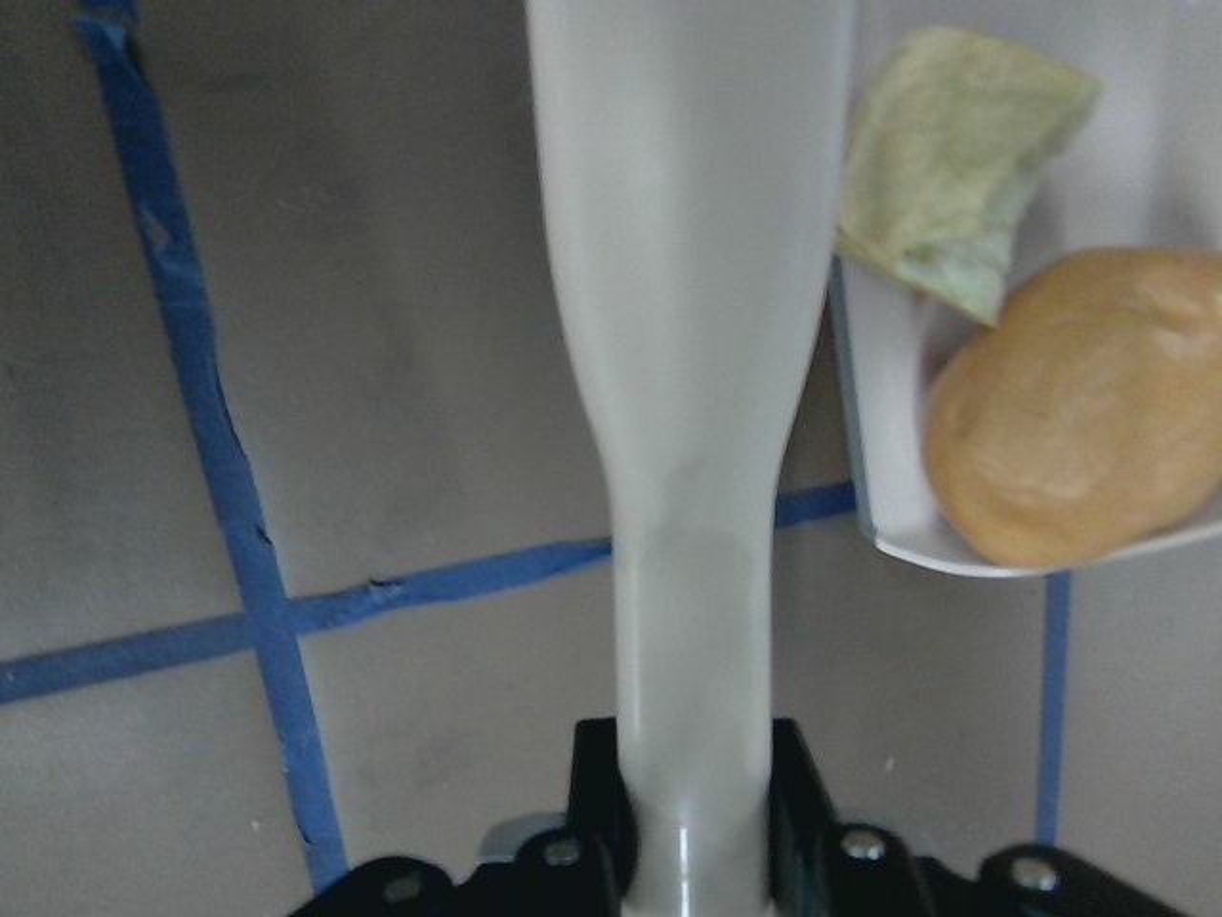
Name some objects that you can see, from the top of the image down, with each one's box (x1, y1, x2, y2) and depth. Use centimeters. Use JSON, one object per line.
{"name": "pale green cloth", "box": [836, 27, 1100, 325], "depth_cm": 19.5}
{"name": "brown potato", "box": [924, 248, 1222, 567], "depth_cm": 21.2}

